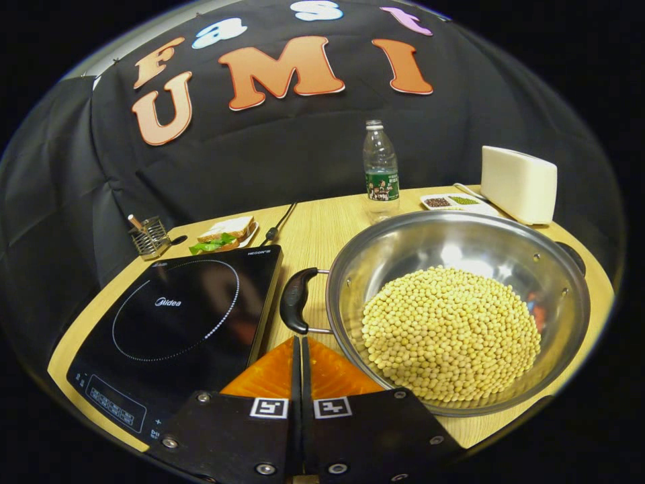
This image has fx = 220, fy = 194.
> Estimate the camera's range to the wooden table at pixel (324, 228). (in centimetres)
45 cm
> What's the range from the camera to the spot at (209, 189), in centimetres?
64 cm
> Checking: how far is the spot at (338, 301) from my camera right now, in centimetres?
16 cm
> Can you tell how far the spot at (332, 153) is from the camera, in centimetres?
61 cm
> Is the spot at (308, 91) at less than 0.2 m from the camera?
Nope
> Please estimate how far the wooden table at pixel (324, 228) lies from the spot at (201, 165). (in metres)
0.49 m
